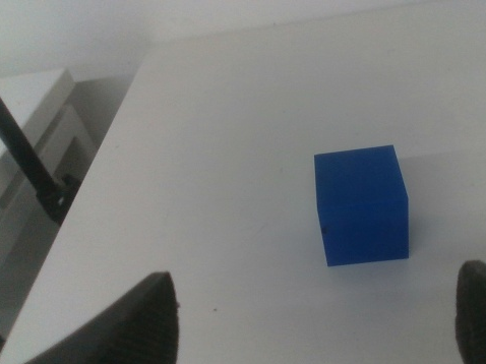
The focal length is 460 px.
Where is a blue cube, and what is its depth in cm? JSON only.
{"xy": [359, 206], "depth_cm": 23.4}
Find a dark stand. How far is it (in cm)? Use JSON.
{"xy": [26, 153], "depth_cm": 42.7}
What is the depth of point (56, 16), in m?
0.566
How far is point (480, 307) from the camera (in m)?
0.103
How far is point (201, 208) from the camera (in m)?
0.325
